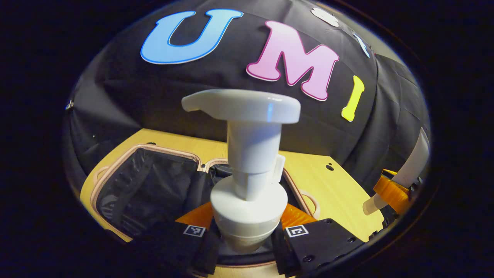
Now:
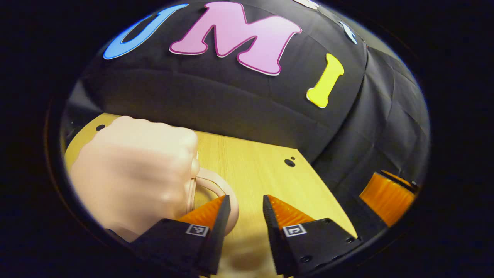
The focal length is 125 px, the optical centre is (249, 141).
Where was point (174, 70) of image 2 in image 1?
hidden
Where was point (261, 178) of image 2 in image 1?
[318, 181]
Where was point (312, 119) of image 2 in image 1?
[343, 131]
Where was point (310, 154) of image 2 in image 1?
[340, 159]
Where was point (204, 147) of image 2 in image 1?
hidden
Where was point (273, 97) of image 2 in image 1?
[319, 117]
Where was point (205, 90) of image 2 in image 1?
hidden
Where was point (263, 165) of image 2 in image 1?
[315, 172]
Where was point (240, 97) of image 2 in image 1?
hidden
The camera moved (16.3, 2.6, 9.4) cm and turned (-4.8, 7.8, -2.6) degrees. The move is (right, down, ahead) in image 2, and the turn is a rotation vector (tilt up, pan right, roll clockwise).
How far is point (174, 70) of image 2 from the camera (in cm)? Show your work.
In image 1: hidden, so can't triangulate
Estimated depth ≈ 26.3 cm
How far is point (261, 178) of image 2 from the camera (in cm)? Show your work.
In image 1: (318, 181)
Lens distortion: too large to triangulate
Estimated depth ≈ 36.5 cm
